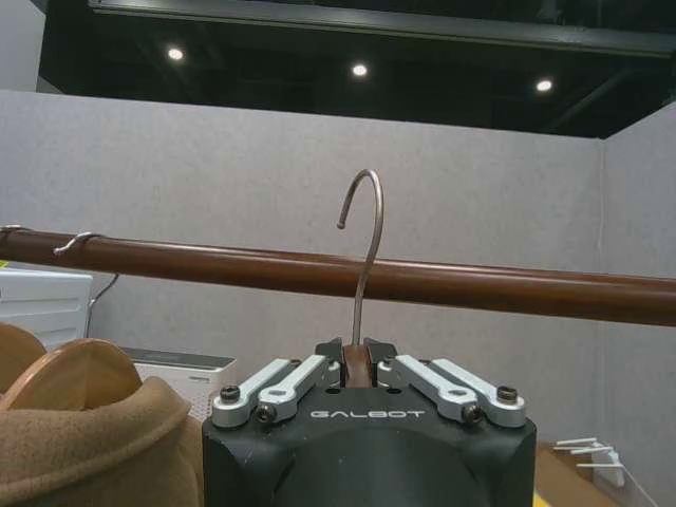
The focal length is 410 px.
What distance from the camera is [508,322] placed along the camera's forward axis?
1.611 meters

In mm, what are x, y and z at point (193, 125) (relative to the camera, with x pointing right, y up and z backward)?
(-596, 558, -1753)

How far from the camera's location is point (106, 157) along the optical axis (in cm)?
180.6

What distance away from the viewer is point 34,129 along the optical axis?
1774 mm

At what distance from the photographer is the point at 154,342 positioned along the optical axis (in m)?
1.810

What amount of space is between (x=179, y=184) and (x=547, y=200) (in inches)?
59.58

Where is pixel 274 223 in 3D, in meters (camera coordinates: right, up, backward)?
(-0.262, 0.144, -1.811)

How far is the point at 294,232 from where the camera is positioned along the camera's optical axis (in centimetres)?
179.6

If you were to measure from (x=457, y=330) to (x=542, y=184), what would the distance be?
0.674m

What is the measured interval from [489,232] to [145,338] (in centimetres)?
156.9

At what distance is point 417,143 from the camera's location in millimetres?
1725

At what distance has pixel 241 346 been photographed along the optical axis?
1.790 meters

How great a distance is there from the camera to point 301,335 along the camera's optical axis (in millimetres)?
1740

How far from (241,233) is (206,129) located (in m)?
0.471

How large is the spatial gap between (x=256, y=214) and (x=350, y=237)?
16.68 inches

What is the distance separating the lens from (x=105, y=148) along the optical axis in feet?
5.929

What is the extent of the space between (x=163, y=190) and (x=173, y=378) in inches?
32.03

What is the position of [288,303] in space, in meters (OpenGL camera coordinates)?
(-0.194, -0.203, -1.778)
